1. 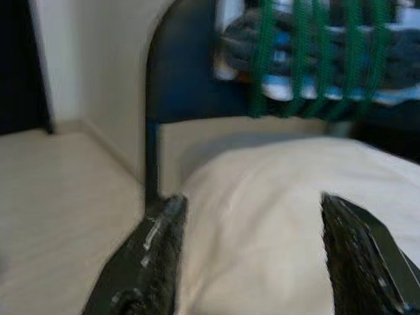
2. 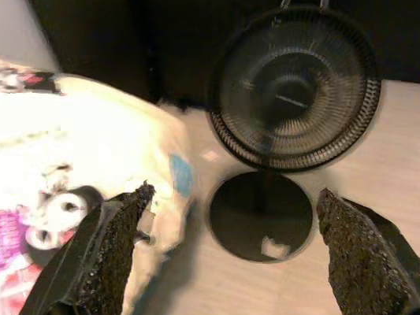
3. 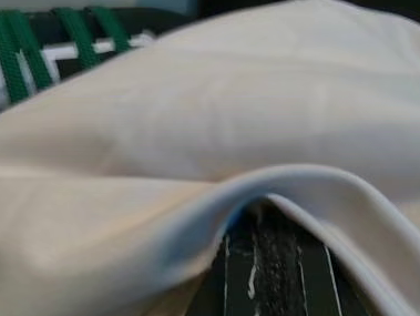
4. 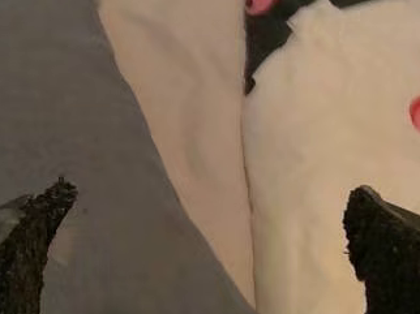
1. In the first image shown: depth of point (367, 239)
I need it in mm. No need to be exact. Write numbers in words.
Eighty-one millimetres
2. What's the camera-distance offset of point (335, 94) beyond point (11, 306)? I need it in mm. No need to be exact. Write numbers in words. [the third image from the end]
Two hundred seventy-one millimetres
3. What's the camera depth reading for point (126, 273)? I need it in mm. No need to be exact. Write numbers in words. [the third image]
Eighty-seven millimetres
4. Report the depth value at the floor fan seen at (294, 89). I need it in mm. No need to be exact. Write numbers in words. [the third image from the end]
Six hundred sixty-nine millimetres
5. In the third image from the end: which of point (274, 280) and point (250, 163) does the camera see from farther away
Point (274, 280)
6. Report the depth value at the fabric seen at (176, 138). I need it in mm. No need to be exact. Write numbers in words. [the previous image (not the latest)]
One hundred five millimetres
